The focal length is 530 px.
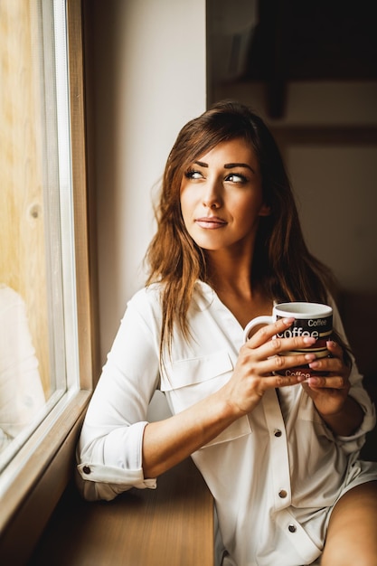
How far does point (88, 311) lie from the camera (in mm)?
1280

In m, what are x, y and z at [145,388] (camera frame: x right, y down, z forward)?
(-0.09, 0.22, 1.10)

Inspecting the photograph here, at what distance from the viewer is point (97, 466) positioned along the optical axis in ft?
3.37

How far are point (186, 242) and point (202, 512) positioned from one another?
580mm

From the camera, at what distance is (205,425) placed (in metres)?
1.01

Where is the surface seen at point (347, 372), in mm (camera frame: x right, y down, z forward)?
(301, 170, 1009)

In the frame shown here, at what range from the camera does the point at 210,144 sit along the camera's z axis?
3.77 feet

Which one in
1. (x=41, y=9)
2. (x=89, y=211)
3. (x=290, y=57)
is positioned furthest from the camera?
(x=290, y=57)

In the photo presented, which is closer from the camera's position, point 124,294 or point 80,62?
point 80,62

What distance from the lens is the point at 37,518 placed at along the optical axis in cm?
87

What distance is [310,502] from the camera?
1.12m

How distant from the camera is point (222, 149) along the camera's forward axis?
1149 mm

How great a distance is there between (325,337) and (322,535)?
446 millimetres

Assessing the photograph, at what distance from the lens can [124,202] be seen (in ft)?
4.48

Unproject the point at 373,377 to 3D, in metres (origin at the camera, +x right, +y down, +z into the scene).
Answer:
(0.78, 0.40, 2.25)

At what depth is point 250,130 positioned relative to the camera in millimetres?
1184

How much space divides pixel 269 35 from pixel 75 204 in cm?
129

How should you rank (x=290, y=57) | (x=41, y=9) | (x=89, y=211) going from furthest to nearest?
1. (x=290, y=57)
2. (x=89, y=211)
3. (x=41, y=9)

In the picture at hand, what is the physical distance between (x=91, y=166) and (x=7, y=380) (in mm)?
610

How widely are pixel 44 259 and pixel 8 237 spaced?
228 mm

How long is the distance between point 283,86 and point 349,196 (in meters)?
0.51

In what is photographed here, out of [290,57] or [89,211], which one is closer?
[89,211]
